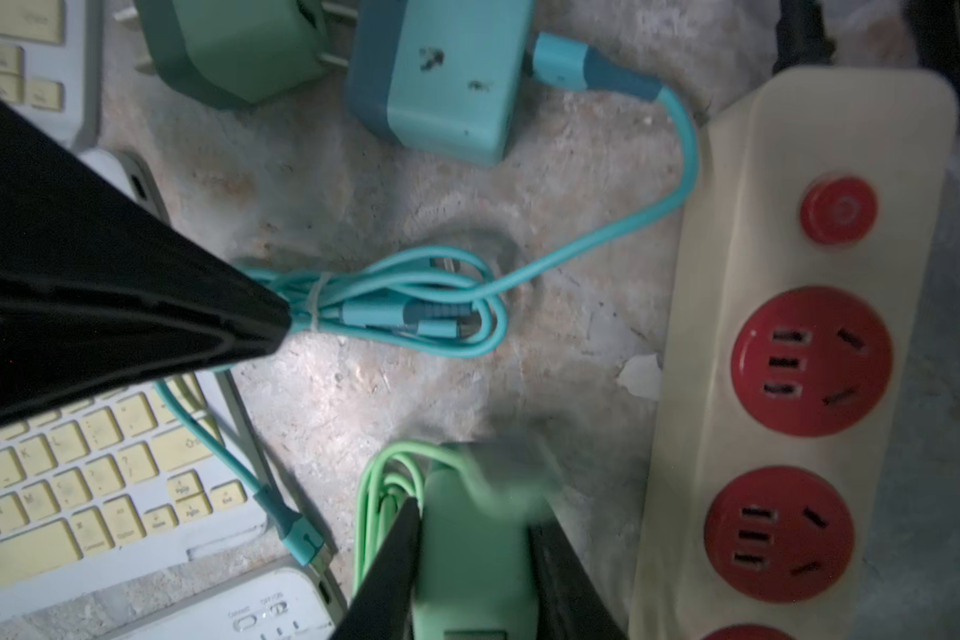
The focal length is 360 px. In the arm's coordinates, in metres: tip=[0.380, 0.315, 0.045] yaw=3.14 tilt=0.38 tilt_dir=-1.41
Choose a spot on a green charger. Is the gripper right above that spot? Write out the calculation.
Green charger: at (473, 566)
Spot straight below the gripper: (469, 521)
Gap right in the image ≈ 0.002 m
Gap up in the image ≈ 0.004 m
Image right, in the arm's axes = (cos(yaw), sin(yaw)) = (cos(3.14), sin(3.14)) = (-1.000, 0.002)
Image up, in the arm's axes = (-sin(yaw), cos(yaw)) = (-0.002, -1.000)
Move = gap right · image right + gap up · image up = 0.002 · (-1.000, 0.002) + 0.004 · (-0.002, -1.000) = (-0.002, -0.004) m
Target = tip + move = (0.380, 0.315) + (-0.002, -0.004) = (0.378, 0.311) m
Length of the move = √((-0.002)² + (-0.004)²) = 0.004 m
Lined up (within 0.02 m)? 0.004 < 0.02, so yes
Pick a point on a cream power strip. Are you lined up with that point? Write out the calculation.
Cream power strip: at (810, 139)
Spot straight below the gripper: (469, 521)
Gap right in the image ≈ 0.082 m
Gap up in the image ≈ 0.091 m
Image right, in the arm's axes = (cos(yaw), sin(yaw)) = (cos(3.14), sin(3.14)) = (-1.000, 0.002)
Image up, in the arm's axes = (-sin(yaw), cos(yaw)) = (-0.002, -1.000)
Move = gap right · image right + gap up · image up = 0.082 · (-1.000, 0.002) + 0.091 · (-0.002, -1.000) = (-0.082, -0.091) m
Target = tip + move = (0.380, 0.315) + (-0.082, -0.091) = (0.298, 0.224) m
Length of the move = √((-0.082)² + (-0.091)²) = 0.122 m
Lined up (within 0.02 m)? 0.122 ≥ 0.02, so no
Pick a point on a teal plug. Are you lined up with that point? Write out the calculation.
Teal plug: at (300, 540)
Spot straight below the gripper: (469, 521)
Gap right in the image ≈ -0.068 m
Gap up in the image ≈ -0.034 m
Image right, in the arm's axes = (cos(yaw), sin(yaw)) = (cos(3.14), sin(3.14)) = (-1.000, 0.002)
Image up, in the arm's axes = (-sin(yaw), cos(yaw)) = (-0.002, -1.000)
Move = gap right · image right + gap up · image up = -0.068 · (-1.000, 0.002) + (-0.034) · (-0.002, -1.000) = (0.068, 0.034) m
Target = tip + move = (0.380, 0.315) + (0.068, 0.034) = (0.448, 0.349) m
Length of the move = √(0.068² + 0.034²) = 0.076 m
Lined up (within 0.02 m)? 0.076 ≥ 0.02, so no
